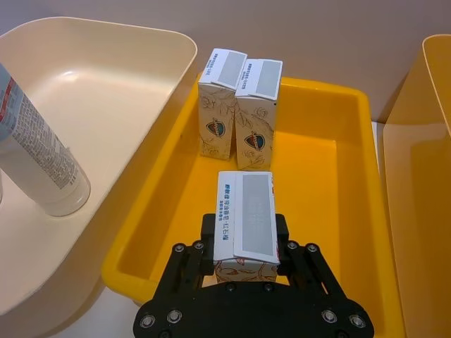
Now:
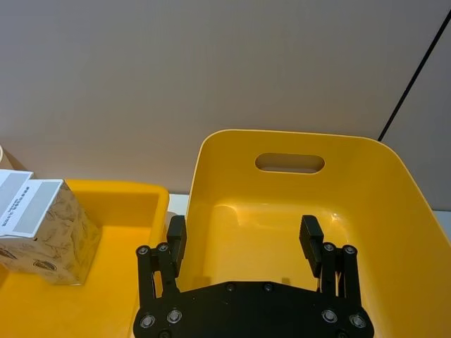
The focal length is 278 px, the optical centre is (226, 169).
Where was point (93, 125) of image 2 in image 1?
[290, 23]
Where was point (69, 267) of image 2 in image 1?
[270, 150]
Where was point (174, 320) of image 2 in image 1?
on the gripper
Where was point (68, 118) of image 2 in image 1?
[268, 13]
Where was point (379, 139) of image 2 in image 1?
out of view
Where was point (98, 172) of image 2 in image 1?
hidden
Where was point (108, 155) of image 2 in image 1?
[287, 62]
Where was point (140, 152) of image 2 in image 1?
[323, 60]
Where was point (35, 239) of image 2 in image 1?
[274, 104]
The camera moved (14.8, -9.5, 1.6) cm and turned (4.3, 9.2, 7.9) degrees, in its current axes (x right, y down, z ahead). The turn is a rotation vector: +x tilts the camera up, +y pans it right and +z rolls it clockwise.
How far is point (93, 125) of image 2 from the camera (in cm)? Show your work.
In image 1: (290, 23)
Lens distortion: small
Corrected for the turn = (290, 23) rotated by (-4.3, -9.2, -7.9) degrees = (225, 47)
Shift in x = 225 − 93 = 132 px
Pixels from centre = 225 − 226 = -1 px
Depth = (focal length × move right − pixels from centre × move ahead) ÷ shift = (278 × 14.8 − (-1) × 1.6) ÷ 132 = (4114.4 − (-1.6)) ÷ 132 = 4116 ÷ 132 = 31.2 cm
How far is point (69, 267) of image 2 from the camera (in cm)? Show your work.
In image 1: (270, 150)
Lens distortion: small
Corrected for the turn = (270, 150) rotated by (-4.3, -9.2, -7.9) degrees = (224, 168)
Shift in x = 224 − 69 = 155 px
Pixels from centre = 224 − 226 = -2 px
Depth = (focal length × move right − pixels from centre × move ahead) ÷ shift = (278 × 14.8 − (-2) × 1.6) ÷ 155 = (4114.4 − (-3.2)) ÷ 155 = 4117.6 ÷ 155 = 26.6 cm
